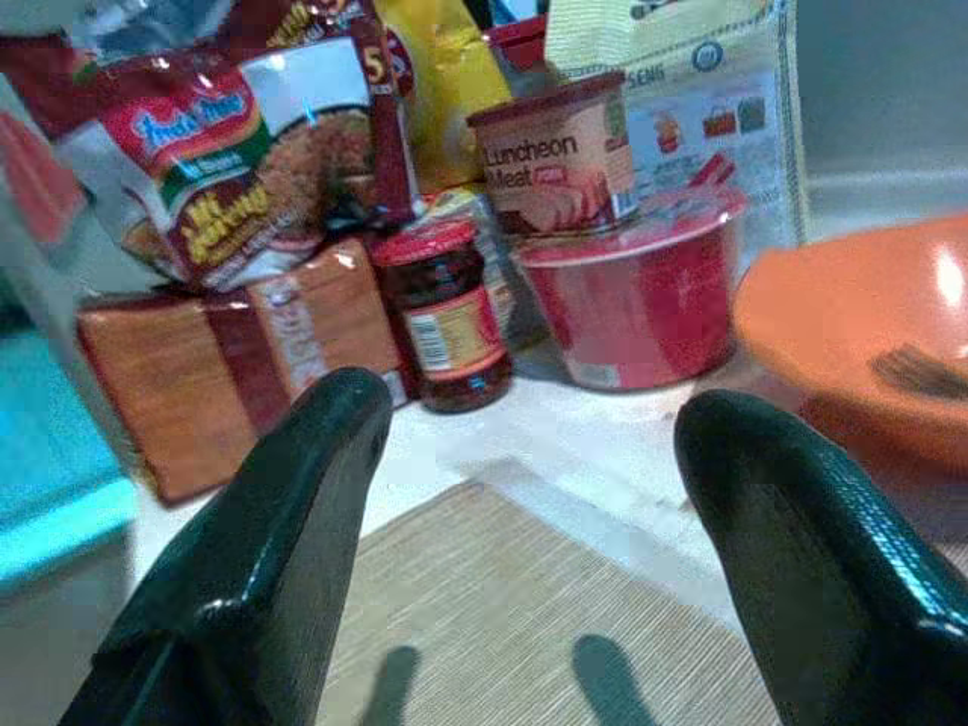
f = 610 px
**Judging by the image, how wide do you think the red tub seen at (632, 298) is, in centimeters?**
10.0cm.

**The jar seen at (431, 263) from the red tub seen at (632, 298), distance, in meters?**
0.111m.

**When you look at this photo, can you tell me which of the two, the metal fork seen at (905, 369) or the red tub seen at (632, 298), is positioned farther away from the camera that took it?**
The red tub.

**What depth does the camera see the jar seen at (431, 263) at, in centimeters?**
33.9cm.

